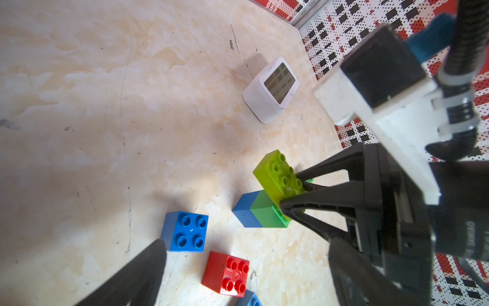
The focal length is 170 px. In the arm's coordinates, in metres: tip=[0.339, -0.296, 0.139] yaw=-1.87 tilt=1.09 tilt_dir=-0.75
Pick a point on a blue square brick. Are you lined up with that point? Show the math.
Blue square brick: pixel (185, 231)
Where the gripper would land if lowered vertically: (186, 245)
Gap right in the picture ≈ -0.003 m
Gap up in the picture ≈ 0.012 m
Picture right, in the arm's axes = (cos(yaw), sin(yaw)) = (cos(-1.87), sin(-1.87)) = (-0.295, -0.956)
Picture up, in the arm's axes = (-sin(yaw), cos(yaw)) = (0.956, -0.295)
Move = gap right × picture right + gap up × picture up = -0.003 × (-0.295, -0.956) + 0.012 × (0.956, -0.295) = (0.012, -0.001) m
New position = tip + move = (0.339, -0.296) + (0.012, -0.001) = (0.351, -0.297) m
Distance to move = √(0.012² + (-0.001)²) = 0.012 m
Lined up (within 0.02 m)? 0.012 < 0.02, so yes
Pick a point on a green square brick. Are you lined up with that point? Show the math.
Green square brick: pixel (266, 214)
Where the gripper would land if lowered vertically: (186, 245)
Gap right in the picture ≈ 0.080 m
Gap up in the picture ≈ 0.029 m
Picture right, in the arm's axes = (cos(yaw), sin(yaw)) = (cos(-1.87), sin(-1.87)) = (-0.295, -0.956)
Picture up, in the arm's axes = (-sin(yaw), cos(yaw)) = (0.956, -0.295)
Move = gap right × picture right + gap up × picture up = 0.080 × (-0.295, -0.956) + 0.029 × (0.956, -0.295) = (0.004, -0.085) m
New position = tip + move = (0.339, -0.296) + (0.004, -0.085) = (0.343, -0.381) m
Distance to move = √(0.004² + (-0.085)²) = 0.085 m
Lined up (within 0.02 m)? 0.085 ≥ 0.02, so no
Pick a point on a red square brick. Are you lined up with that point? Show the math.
Red square brick: pixel (226, 273)
Where the gripper would land if lowered vertically: (186, 245)
Gap right in the picture ≈ 0.046 m
Gap up in the picture ≈ -0.023 m
Picture right, in the arm's axes = (cos(yaw), sin(yaw)) = (cos(-1.87), sin(-1.87)) = (-0.295, -0.956)
Picture up, in the arm's axes = (-sin(yaw), cos(yaw)) = (0.956, -0.295)
Move = gap right × picture right + gap up × picture up = 0.046 × (-0.295, -0.956) + (-0.023) × (0.956, -0.295) = (-0.036, -0.037) m
New position = tip + move = (0.339, -0.296) + (-0.036, -0.037) = (0.303, -0.333) m
Distance to move = √((-0.036)² + (-0.037)²) = 0.052 m
Lined up (within 0.02 m)? 0.052 ≥ 0.02, so no
